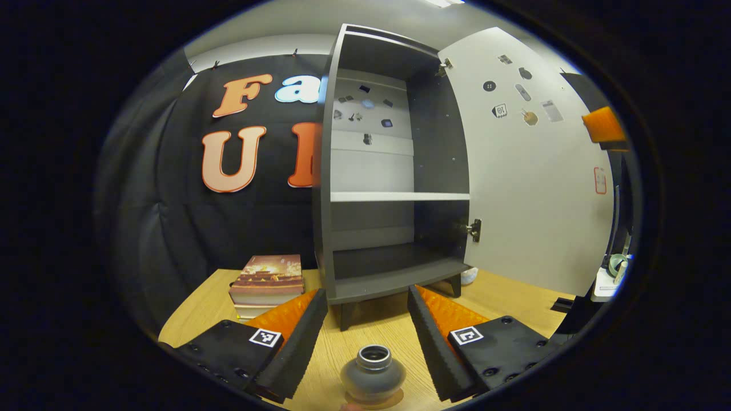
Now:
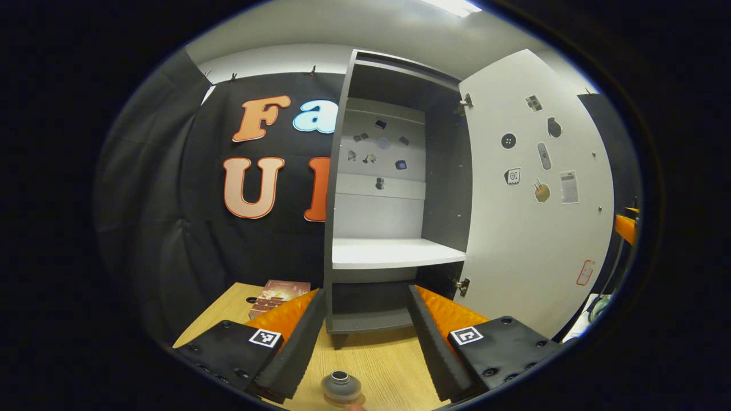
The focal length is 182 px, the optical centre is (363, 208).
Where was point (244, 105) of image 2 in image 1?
[226, 85]
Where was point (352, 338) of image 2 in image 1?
[359, 312]
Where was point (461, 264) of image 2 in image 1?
[467, 204]
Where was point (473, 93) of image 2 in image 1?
[451, 57]
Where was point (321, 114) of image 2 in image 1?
[303, 87]
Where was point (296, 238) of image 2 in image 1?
[281, 208]
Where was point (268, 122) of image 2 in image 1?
[250, 97]
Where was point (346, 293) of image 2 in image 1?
[343, 257]
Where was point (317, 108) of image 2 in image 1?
[299, 82]
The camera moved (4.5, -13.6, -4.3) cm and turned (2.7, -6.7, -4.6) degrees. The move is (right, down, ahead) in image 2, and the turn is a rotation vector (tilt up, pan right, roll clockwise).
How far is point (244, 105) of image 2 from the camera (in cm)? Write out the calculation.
In image 1: (226, 85)
Lens distortion: too large to triangulate
Depth by eye ≈ 65.9 cm
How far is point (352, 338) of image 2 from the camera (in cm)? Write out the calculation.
In image 1: (359, 312)
Lens distortion: too large to triangulate
Depth by eye ≈ 43.1 cm
